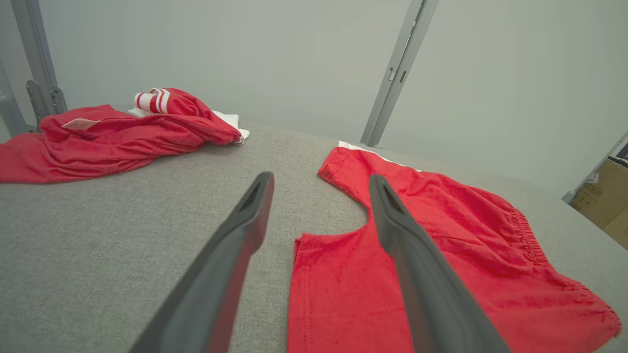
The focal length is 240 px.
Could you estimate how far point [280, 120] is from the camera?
Roughly 746 mm.

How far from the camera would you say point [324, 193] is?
Roughly 313 mm.

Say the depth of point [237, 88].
Roughly 687 mm.

